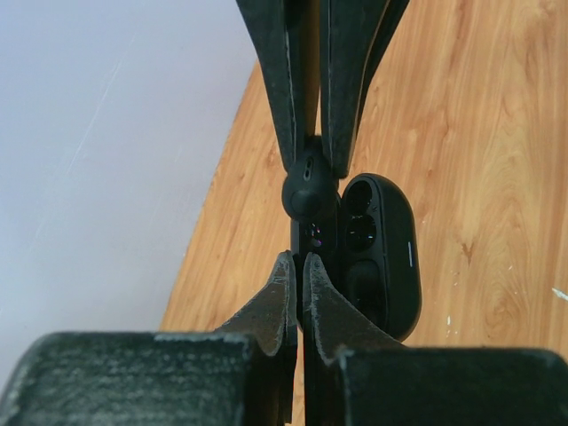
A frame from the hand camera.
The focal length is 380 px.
- Of the two, the surface at x=446, y=62 and the surface at x=478, y=287, which one is farther back?
- That would be the surface at x=446, y=62.
- Please report the distance between the lens and the surface at x=464, y=59.
- 0.491 meters, roughly.
- Is it the case that the surface at x=510, y=65 is closer to the camera than the surface at x=311, y=81? True or false?
- false
- The surface at x=205, y=197 is how far from the camera?
- It's about 0.755 meters away.
- Looking at this photo, what's the depth of the surface at x=67, y=189?
- 0.584 meters.
- how far apart the surface at x=464, y=59 and the surface at x=205, y=197
- Roughly 0.500 meters.
- Measure how far the surface at x=67, y=189 and the surface at x=510, y=65 are from each other.
- Somewhere around 0.624 meters.
